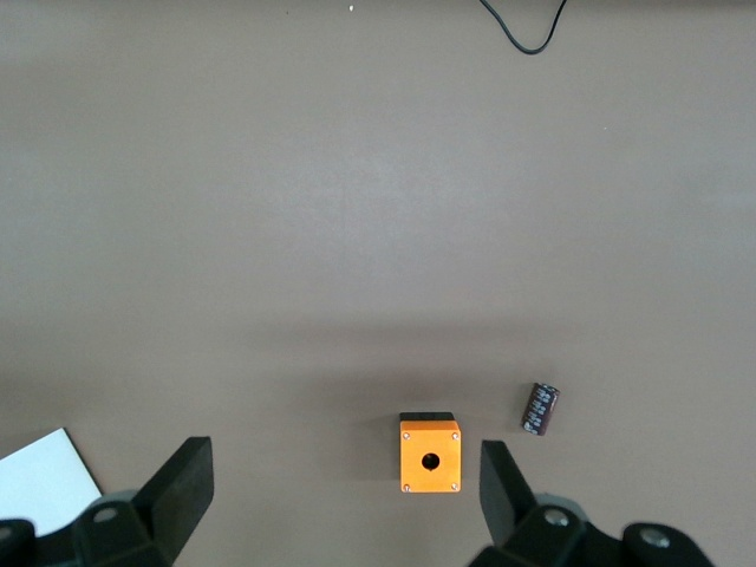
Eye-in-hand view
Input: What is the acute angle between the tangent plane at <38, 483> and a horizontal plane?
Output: 89°
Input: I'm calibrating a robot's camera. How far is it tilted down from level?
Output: 85°
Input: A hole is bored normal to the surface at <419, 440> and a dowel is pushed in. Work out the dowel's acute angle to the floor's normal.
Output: 4°
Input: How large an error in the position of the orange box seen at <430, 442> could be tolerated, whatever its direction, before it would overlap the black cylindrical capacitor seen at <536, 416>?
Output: 3.5 inches
